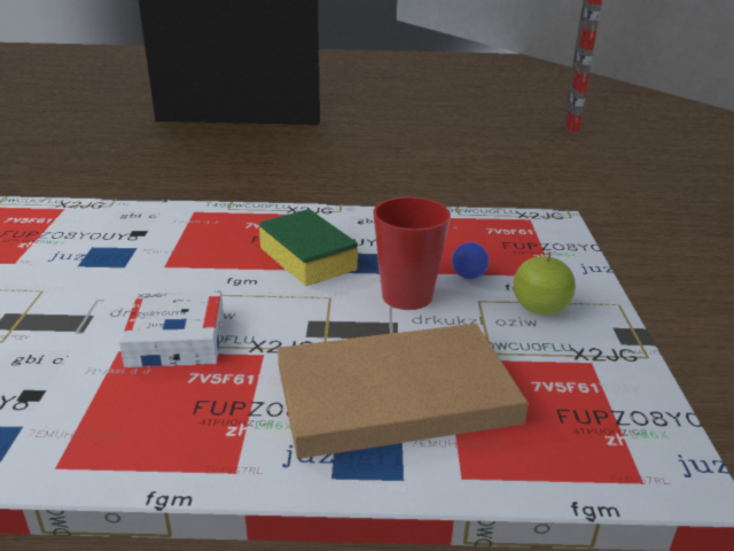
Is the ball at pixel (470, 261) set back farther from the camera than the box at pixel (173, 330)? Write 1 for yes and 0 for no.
1
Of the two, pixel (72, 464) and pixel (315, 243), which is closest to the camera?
Pixel (72, 464).
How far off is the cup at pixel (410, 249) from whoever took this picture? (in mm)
657 mm.
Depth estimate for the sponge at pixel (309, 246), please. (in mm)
743 mm.
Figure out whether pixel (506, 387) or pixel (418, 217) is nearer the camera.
Pixel (506, 387).
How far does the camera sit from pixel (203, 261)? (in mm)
782 mm.
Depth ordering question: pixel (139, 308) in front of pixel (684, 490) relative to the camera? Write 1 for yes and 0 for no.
0
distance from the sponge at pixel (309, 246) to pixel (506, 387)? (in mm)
279 mm.
